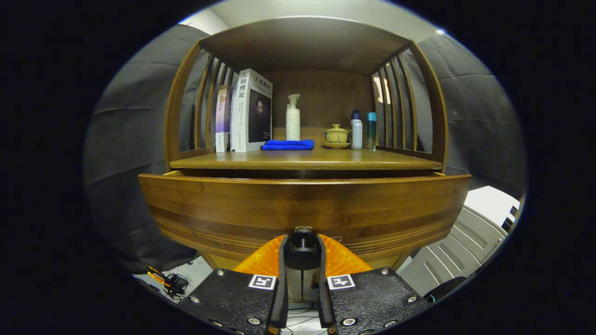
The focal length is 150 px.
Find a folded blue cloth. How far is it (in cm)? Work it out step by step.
Position in the image: (288, 145)
Edge pixels: (264, 144), (314, 144)
Size in pixels = 314 − 264 = 50 px
Real size ≈ 14.2 cm
Depth = focal length × real size / size in pixels = 150 × 14.2 / 50 = 42.6 cm
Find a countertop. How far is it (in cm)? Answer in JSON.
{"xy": [372, 162], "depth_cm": 21.4}
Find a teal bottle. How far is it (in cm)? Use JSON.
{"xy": [371, 130], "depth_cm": 44.1}
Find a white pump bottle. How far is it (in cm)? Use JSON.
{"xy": [293, 119], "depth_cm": 43.1}
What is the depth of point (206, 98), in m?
0.314
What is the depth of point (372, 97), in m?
0.487
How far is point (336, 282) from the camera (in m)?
0.061
